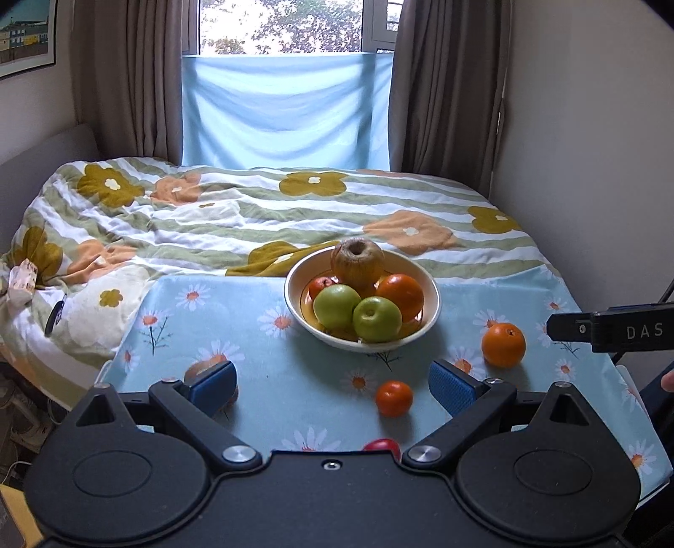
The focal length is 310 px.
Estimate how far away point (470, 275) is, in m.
0.77
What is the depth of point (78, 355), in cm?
55.0
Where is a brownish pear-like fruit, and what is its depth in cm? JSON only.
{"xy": [357, 260], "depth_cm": 39.1}
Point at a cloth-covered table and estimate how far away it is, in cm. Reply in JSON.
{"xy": [236, 304], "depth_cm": 41.2}
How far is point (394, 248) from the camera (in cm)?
82.4
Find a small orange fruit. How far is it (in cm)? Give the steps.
Position in the image: (394, 397)
Edge pixels: (374, 399), (413, 399)
Apparent size = 413 - 374 = 39 px
Real size ≈ 3.7 cm
Depth = focal length × real size / apparent size = 310 × 3.7 / 39 = 29.4 cm
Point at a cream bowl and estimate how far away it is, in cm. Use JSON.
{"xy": [434, 295], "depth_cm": 39.2}
